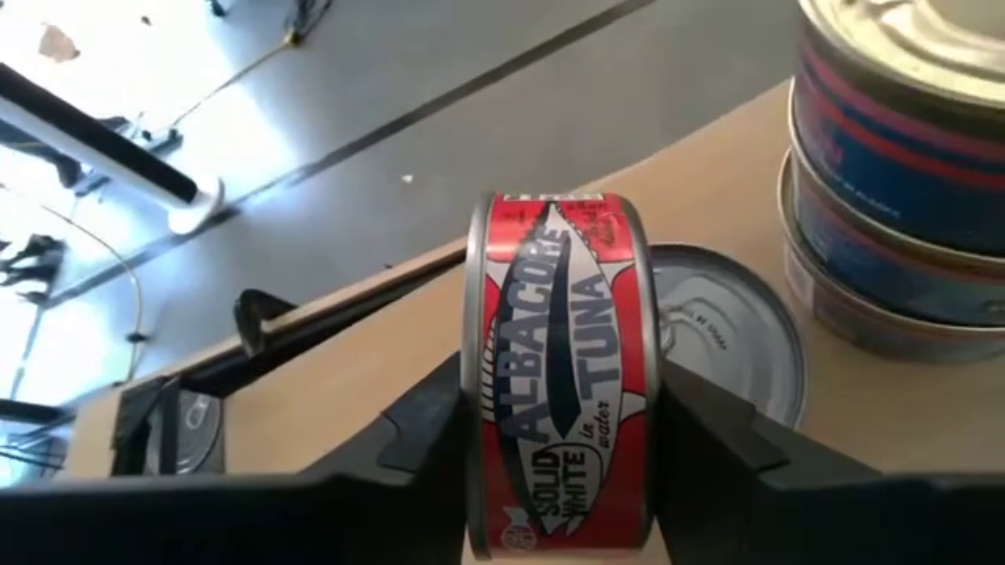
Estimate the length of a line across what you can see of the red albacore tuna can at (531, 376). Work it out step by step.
Real span ≈ 3.2 cm
Endpoints: (462, 376), (657, 376)
Span in the image = 657 − 462 = 195 px
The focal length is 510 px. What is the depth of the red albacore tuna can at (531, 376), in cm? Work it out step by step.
Distance = focal length × real span / span in the image = 510 × 3.2 / 195 = 8.4 cm
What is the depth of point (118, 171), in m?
2.127
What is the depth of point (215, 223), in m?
2.245
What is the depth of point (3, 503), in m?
0.034
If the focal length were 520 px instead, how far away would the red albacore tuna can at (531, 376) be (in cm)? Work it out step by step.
Distance = focal length × real span / span in the image = 520 × 3.2 / 195 = 8.5 cm
